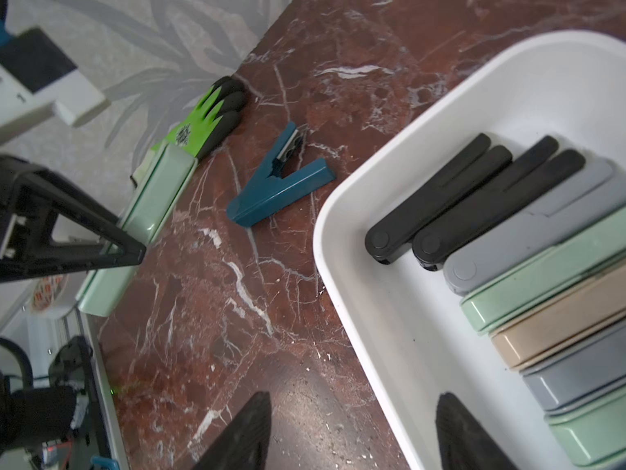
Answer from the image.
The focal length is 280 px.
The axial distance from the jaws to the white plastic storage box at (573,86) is 17 cm.
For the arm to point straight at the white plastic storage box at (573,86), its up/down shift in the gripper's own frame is 10 cm up.
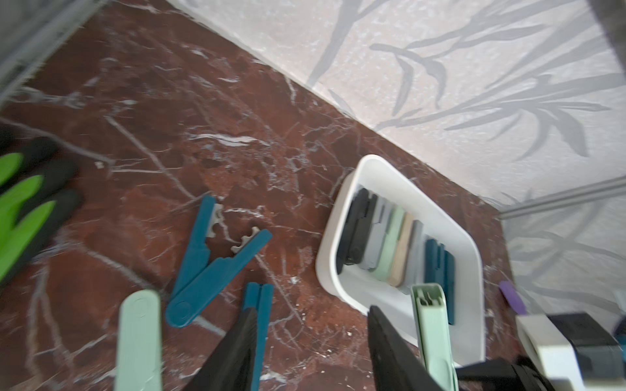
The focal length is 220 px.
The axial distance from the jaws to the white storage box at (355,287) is 21 cm.
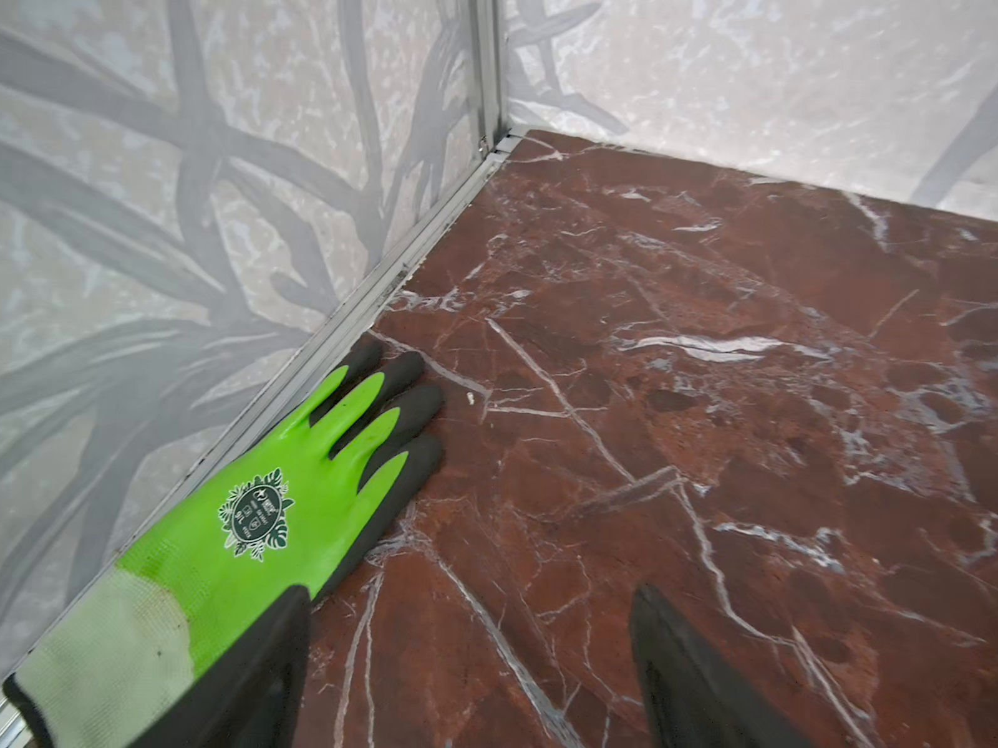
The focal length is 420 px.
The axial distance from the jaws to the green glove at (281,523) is 10 cm.
